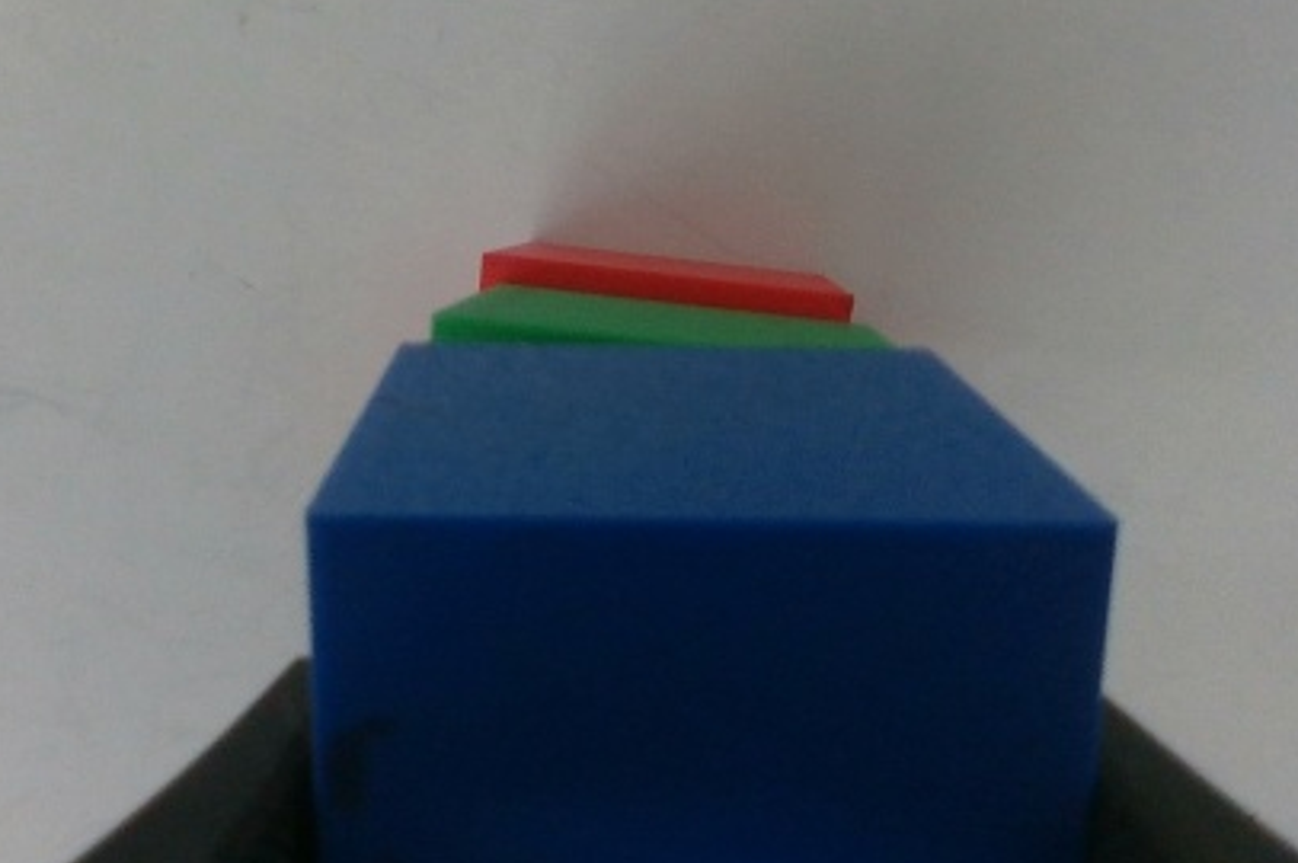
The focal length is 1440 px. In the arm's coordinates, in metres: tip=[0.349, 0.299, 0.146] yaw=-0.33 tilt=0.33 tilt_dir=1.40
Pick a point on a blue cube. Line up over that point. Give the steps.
Blue cube: at (701, 647)
Going straight down, the gripper lands at: (666, 784)
Offset right in the image: about 0.002 m
Offset up in the image: about 0.018 m
Image right, in the arm's axes = (cos(yaw), sin(yaw)) = (cos(-0.33), sin(-0.33)) = (0.946, -0.324)
Image up, in the arm's axes = (-sin(yaw), cos(yaw)) = (0.324, 0.946)
Move = offset right * image right + offset up * image up = 0.002 * (0.946, -0.324) + 0.018 * (0.324, 0.946) = (0.008, 0.016) m
Target = tip + move = (0.349, 0.299) + (0.008, 0.016) = (0.357, 0.315) m
Distance to move = sqrt(0.008^2 + 0.016^2) = 0.018 m
Already lined up (within 0.02 m)? 0.018 < 0.02, so yes
